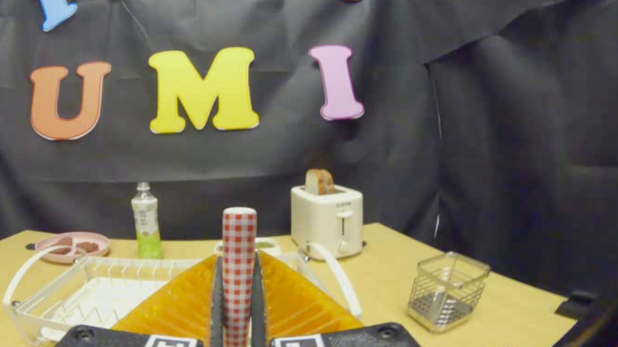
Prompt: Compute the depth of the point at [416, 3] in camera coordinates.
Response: It's 1.052 meters away.

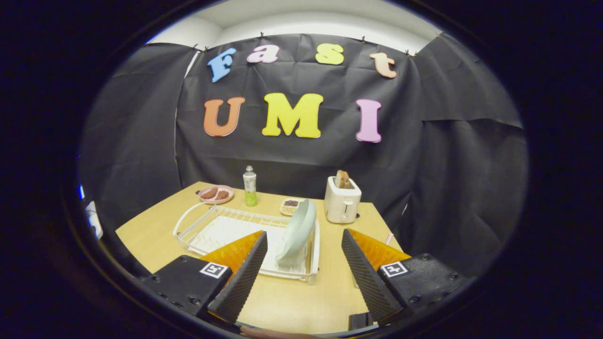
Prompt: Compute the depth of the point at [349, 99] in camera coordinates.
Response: It's 0.813 meters away.

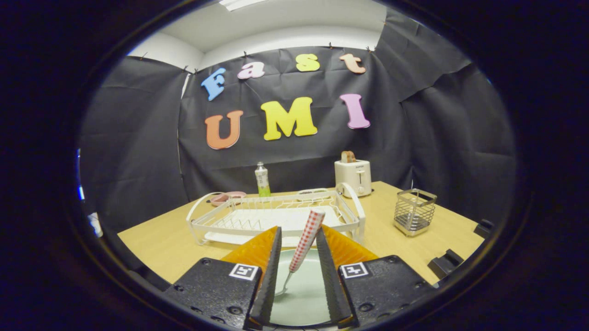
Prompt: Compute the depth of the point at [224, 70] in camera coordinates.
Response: It's 0.891 meters away.

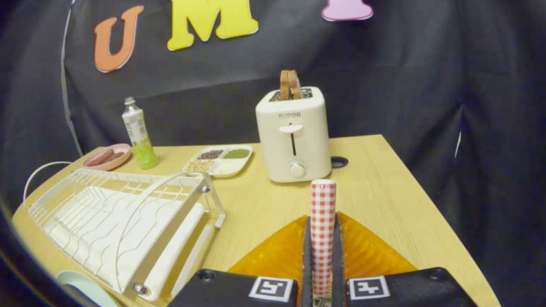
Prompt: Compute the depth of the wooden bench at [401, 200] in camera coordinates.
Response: It's 0.328 meters away.

